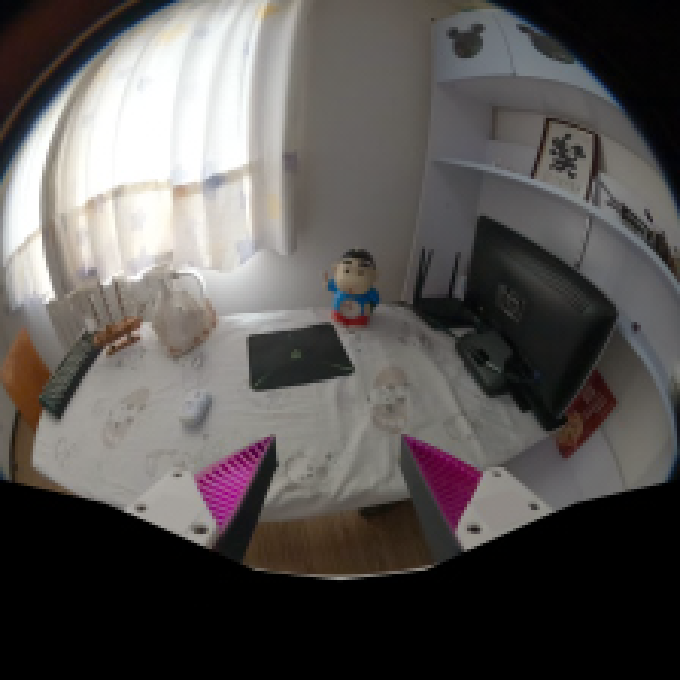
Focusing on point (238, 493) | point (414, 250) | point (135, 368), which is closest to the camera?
point (238, 493)

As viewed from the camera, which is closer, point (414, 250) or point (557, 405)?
point (557, 405)

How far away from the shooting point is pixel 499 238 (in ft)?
1.890

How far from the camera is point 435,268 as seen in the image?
108.5 centimetres

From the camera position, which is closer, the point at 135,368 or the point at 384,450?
the point at 384,450

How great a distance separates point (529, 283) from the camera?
0.490 m

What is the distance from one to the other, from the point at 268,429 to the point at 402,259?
33.66 inches

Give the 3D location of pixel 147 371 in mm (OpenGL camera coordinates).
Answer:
(-511, -87, -561)

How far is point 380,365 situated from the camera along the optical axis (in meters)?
0.680

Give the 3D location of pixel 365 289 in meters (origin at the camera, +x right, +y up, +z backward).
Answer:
(0.068, 0.131, -0.700)

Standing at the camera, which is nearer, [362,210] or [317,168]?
[317,168]

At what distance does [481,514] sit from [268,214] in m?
0.945

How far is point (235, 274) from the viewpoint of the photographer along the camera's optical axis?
949 millimetres

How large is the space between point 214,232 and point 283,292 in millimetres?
396

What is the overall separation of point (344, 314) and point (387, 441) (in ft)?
1.304

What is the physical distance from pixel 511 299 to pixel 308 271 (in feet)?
2.401

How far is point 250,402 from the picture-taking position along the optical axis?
21.60 inches

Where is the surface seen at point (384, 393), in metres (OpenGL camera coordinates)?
(0.102, -0.127, -0.609)

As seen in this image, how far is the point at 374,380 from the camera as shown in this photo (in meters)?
0.636

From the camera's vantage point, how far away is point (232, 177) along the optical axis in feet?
2.053

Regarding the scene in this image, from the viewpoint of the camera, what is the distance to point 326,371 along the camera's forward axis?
2.111 feet

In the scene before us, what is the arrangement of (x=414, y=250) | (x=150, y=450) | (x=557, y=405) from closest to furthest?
(x=150, y=450) → (x=557, y=405) → (x=414, y=250)

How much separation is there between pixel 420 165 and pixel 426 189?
102mm
